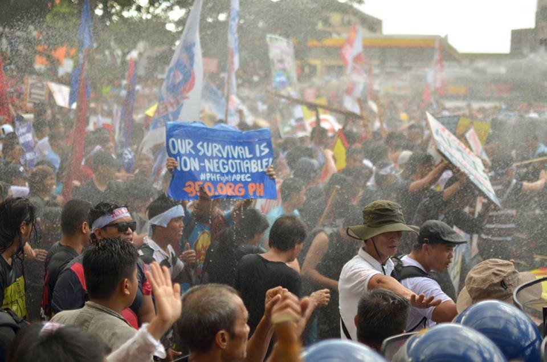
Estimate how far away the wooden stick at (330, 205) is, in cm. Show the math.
Endpoints: (337, 185), (320, 227)
Actual size ≈ 40.3 cm
Size in the image = √((337 − 320)² + (227 − 185)²) = 45 px
Focal length ≈ 660 px
Depth = focal length × actual size / size in the image = 660 × 40.3 / 45 = 591.1 cm
